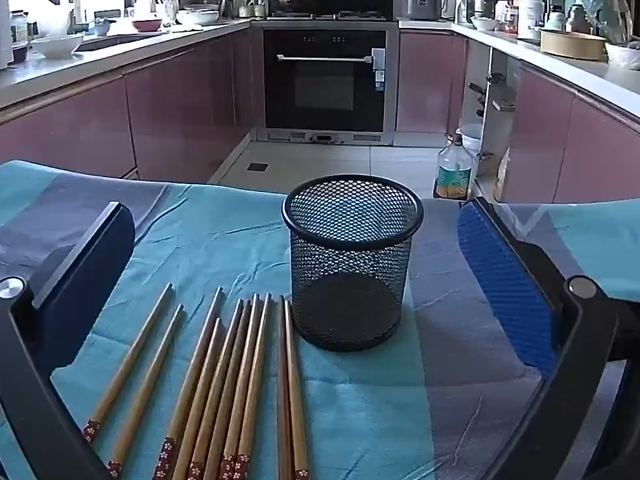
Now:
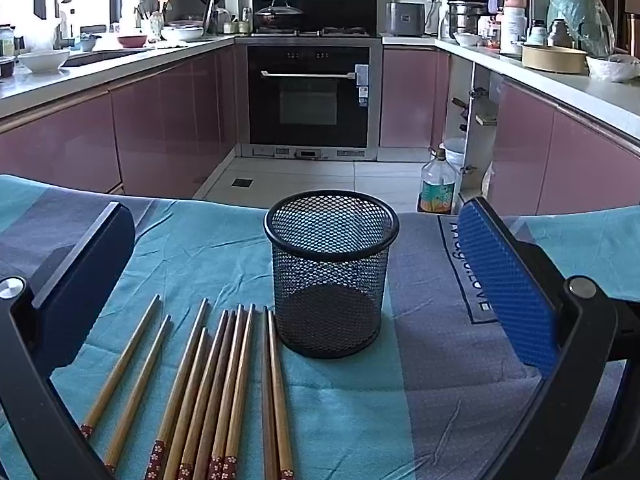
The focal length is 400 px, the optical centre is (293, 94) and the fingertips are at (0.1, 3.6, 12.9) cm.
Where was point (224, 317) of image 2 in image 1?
[238, 307]
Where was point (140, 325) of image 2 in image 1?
[151, 315]
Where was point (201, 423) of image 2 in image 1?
[213, 419]
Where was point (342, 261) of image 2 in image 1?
[362, 250]
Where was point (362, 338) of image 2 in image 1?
[382, 330]
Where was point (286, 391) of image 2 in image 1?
[303, 385]
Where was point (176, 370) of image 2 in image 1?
[188, 362]
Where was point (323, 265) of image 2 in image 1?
[342, 254]
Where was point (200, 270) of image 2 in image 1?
[214, 257]
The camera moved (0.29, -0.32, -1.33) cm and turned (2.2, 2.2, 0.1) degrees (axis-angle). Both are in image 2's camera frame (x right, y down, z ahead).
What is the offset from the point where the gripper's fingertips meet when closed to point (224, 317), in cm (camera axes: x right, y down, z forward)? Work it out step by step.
Same point in image 1: (238, 307)
Lens distortion: too large to triangulate
Depth ~ 27.3 cm
Right of the camera ~ -5.4 cm
Down from the camera ~ 17.3 cm
From the fingertips = (right, down, depth) - fingertips = (-5.4, 17.3, 27.3) - (0.1, 3.6, 12.9) = (-5.5, 13.7, 14.4) cm
Would the fingertips close on that exact spot? no
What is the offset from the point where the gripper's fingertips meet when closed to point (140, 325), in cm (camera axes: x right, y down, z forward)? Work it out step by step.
Same point in image 1: (151, 315)
Lens distortion: too large to triangulate
Depth ~ 25.3 cm
Right of the camera ~ -11.8 cm
Down from the camera ~ 17.7 cm
From the fingertips = (right, down, depth) - fingertips = (-11.8, 17.7, 25.3) - (0.1, 3.6, 12.9) = (-11.9, 14.1, 12.4) cm
Would the fingertips close on that exact spot? no
